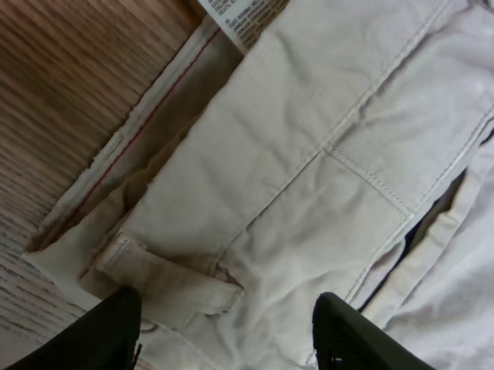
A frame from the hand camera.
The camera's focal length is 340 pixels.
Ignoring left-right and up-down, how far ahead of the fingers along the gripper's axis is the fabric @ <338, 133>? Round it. 3 centimeters
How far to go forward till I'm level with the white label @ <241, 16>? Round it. 5 centimeters
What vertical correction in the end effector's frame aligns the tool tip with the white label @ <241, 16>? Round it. up by 7 centimeters
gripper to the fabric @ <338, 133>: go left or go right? right
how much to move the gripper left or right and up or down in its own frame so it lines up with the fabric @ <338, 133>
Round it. right by 3 centimeters and up by 4 centimeters
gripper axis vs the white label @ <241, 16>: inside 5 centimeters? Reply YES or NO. NO
